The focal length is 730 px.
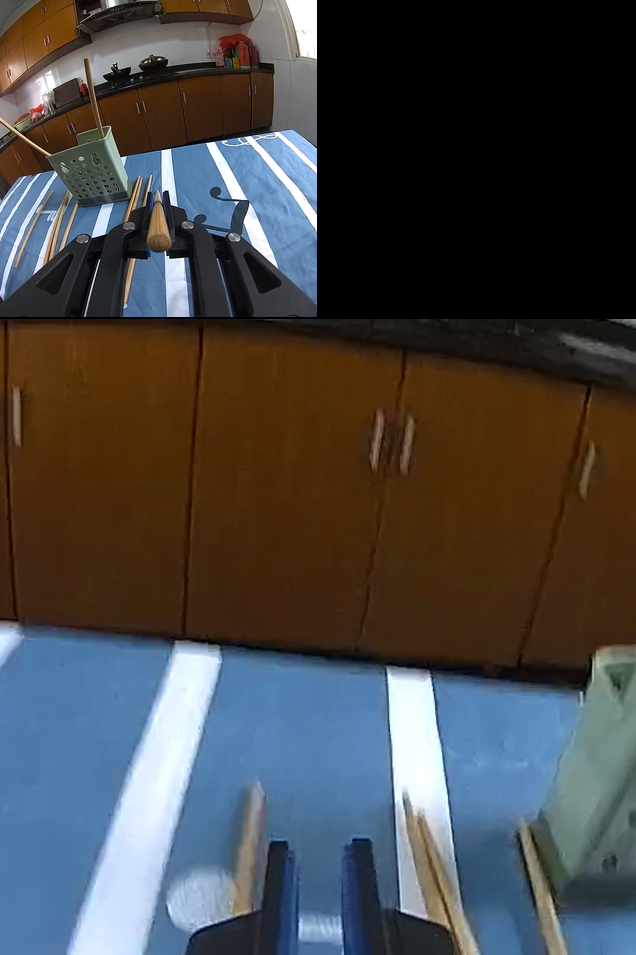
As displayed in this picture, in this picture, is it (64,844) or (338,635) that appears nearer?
(64,844)

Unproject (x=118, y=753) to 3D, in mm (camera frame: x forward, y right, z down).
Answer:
(358, -102, 59)

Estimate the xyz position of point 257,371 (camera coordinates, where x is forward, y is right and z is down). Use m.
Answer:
(1.282, -0.110, -0.493)

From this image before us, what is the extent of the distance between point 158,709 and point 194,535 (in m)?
1.09

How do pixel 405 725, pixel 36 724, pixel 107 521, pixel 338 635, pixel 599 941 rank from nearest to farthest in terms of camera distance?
1. pixel 599 941
2. pixel 36 724
3. pixel 405 725
4. pixel 107 521
5. pixel 338 635

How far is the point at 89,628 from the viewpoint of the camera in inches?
60.54

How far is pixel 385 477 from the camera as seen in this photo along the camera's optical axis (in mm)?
1395

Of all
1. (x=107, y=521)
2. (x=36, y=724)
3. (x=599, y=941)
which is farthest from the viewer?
(x=107, y=521)

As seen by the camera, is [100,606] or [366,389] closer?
[366,389]

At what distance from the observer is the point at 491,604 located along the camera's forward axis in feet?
5.07

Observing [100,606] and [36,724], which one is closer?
[36,724]

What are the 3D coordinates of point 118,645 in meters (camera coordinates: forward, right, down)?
(0.440, -0.124, 0.005)

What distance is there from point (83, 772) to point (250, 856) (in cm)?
9.7

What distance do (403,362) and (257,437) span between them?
309 mm

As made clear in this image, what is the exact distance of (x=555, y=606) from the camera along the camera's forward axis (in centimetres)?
155.2

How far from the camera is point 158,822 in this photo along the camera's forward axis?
0.32 metres

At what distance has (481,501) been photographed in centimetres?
142.7

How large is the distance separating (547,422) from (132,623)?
95.7 cm

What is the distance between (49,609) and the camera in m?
1.51

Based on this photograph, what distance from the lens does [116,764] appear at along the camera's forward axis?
35.0 centimetres

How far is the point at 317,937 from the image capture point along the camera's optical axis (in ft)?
0.90

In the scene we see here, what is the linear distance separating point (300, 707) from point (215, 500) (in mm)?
1056

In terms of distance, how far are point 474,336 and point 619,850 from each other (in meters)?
1.24
